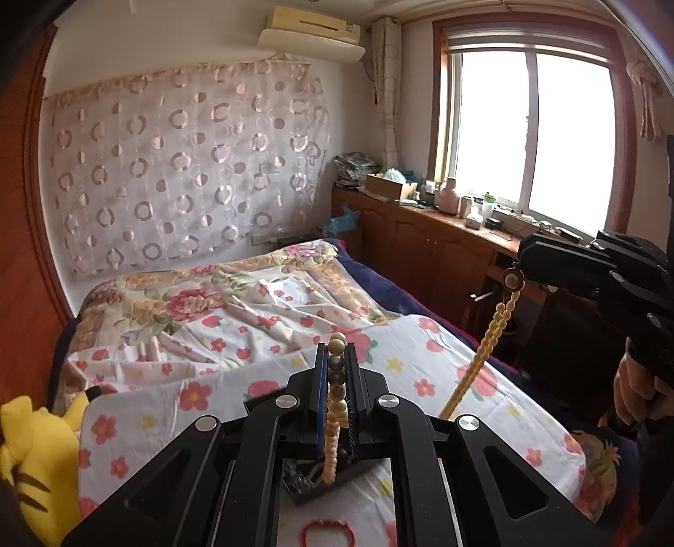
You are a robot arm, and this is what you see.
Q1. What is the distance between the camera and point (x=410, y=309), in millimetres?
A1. 1011 mm

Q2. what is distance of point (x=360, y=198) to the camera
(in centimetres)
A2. 193.9 cm

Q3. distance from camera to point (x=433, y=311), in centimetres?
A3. 158.5 cm

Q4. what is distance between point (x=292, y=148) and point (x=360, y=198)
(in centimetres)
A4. 67.5 cm

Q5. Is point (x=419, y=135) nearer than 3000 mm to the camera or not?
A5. yes

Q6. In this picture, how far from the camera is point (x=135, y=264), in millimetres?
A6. 1530 mm

